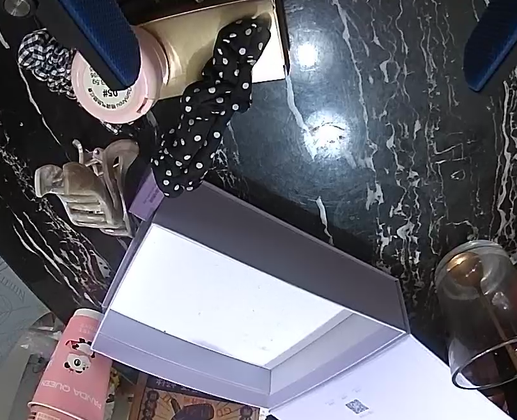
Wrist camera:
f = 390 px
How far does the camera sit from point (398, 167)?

Somewhere near 26.8 centimeters.

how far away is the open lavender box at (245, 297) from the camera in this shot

Maybe 37.4 centimeters.

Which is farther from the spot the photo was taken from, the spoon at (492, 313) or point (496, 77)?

The spoon at (492, 313) is the more distant one.

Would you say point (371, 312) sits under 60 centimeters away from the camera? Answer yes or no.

yes

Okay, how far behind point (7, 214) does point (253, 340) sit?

8.9 centimeters behind.

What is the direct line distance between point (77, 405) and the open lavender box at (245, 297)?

21.1 centimeters

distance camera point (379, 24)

Close to 20.4 centimeters.

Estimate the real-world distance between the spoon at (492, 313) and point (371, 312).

Looks like 9.5 centimeters.

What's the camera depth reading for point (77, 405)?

Somewhere near 33.0 centimeters.

